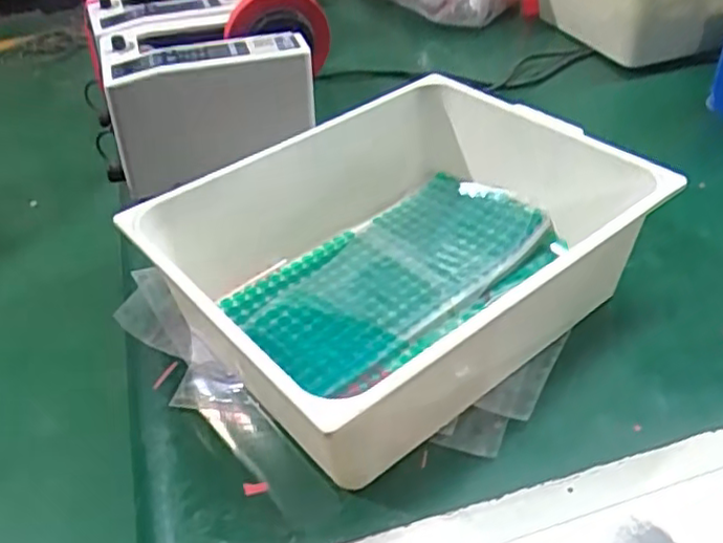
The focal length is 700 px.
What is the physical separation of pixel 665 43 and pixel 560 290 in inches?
23.14

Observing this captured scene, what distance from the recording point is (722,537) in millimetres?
316

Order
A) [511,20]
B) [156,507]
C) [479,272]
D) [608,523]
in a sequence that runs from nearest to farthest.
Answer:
1. [608,523]
2. [156,507]
3. [479,272]
4. [511,20]

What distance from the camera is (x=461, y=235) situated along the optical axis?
670 mm

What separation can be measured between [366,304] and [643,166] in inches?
9.91

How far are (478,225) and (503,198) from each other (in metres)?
0.042

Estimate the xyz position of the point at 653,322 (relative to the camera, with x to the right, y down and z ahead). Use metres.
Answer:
(0.250, 0.043, 0.602)

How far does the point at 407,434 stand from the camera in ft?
1.609

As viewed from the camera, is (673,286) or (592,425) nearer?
(592,425)

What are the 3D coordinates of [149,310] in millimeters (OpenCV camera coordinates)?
(-184, 34, 612)

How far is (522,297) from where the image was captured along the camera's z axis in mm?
458

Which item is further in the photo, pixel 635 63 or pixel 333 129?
pixel 635 63

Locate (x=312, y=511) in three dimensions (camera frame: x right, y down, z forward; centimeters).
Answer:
(-3.3, 16.4, 48.1)

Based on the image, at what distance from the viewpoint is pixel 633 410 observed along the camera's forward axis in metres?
0.526

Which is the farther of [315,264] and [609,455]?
[315,264]

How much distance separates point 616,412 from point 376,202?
1.011 ft

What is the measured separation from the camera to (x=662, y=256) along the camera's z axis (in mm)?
672

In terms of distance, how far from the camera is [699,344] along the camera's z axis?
0.575 metres

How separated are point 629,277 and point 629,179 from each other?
113 millimetres

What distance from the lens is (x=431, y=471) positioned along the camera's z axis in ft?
1.655

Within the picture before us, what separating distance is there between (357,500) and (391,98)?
0.400 m

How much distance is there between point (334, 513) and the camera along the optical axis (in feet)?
1.575

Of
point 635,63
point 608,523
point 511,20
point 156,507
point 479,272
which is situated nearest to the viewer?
point 608,523
